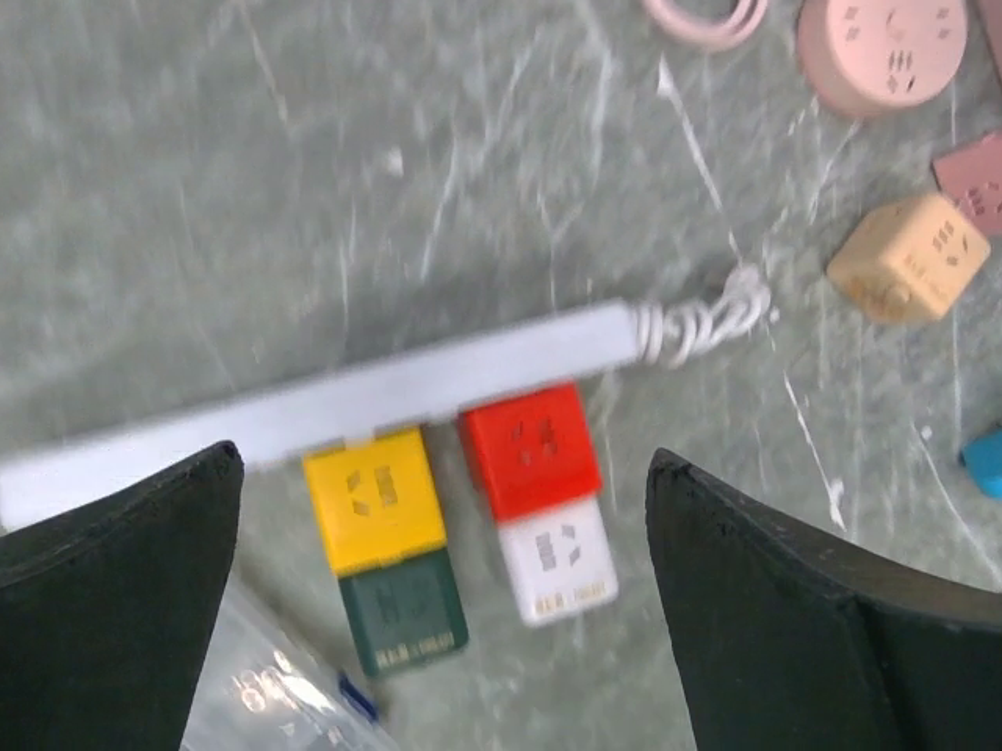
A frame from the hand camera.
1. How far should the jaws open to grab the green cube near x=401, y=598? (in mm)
56
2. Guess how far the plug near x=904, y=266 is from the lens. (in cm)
38.9
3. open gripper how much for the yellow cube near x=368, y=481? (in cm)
5.9
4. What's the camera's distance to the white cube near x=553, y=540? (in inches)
13.9
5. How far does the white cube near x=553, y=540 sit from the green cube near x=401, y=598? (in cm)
8.3
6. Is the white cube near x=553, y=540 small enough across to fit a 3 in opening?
Yes.
